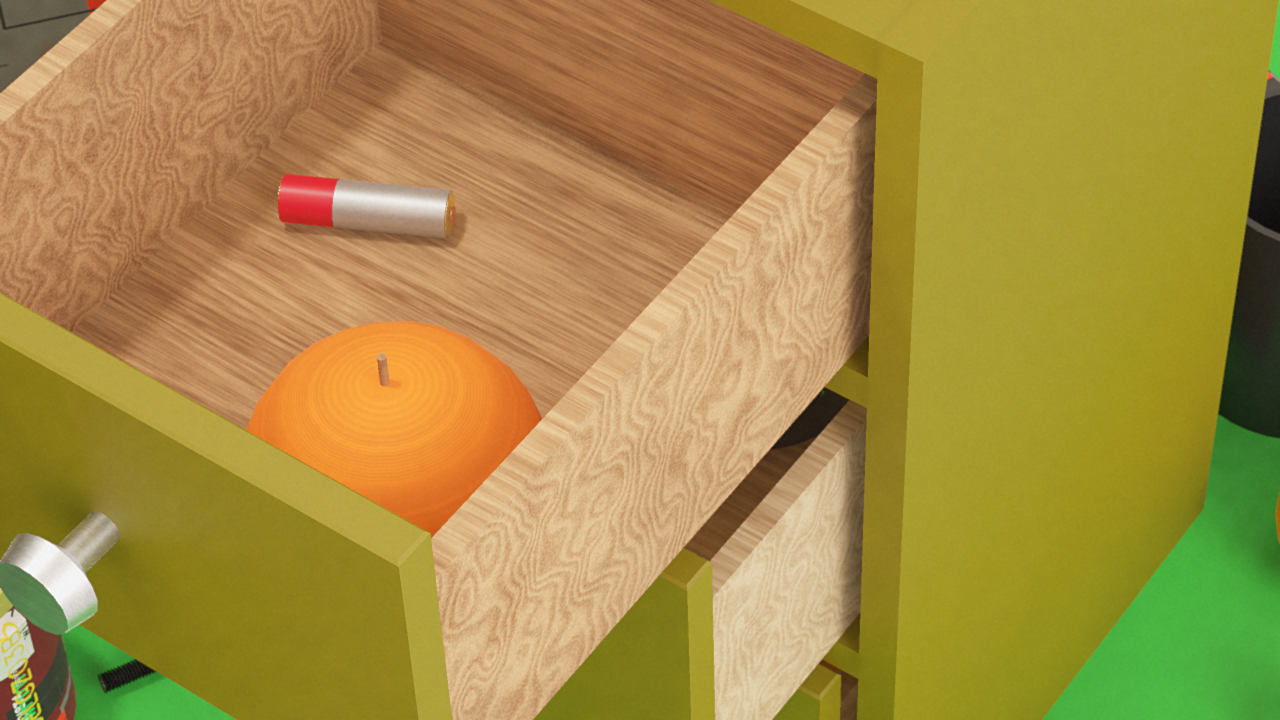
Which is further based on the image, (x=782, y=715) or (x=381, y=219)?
(x=782, y=715)

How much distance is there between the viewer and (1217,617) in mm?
1293

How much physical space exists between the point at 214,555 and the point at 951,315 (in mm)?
237

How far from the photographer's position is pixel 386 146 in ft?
3.507

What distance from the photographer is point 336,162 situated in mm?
1065

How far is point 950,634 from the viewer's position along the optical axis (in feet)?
3.712

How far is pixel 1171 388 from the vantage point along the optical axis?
122.0cm

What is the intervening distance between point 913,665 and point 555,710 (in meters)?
0.118

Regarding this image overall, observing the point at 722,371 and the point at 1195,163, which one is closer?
the point at 722,371

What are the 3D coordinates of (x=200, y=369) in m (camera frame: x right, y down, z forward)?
(-0.125, 0.003, 1.013)

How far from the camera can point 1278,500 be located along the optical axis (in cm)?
128.2

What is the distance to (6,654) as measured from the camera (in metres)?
1.204

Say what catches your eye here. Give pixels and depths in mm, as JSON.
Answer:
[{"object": "battery", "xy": [366, 206], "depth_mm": 1036}]

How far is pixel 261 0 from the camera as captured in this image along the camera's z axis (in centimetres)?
103.1

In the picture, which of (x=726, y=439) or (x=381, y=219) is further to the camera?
(x=381, y=219)

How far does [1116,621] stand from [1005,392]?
24.4 centimetres

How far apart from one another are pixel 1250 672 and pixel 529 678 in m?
0.434

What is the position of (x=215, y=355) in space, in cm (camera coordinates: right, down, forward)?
(-12.1, -0.1, 101.6)
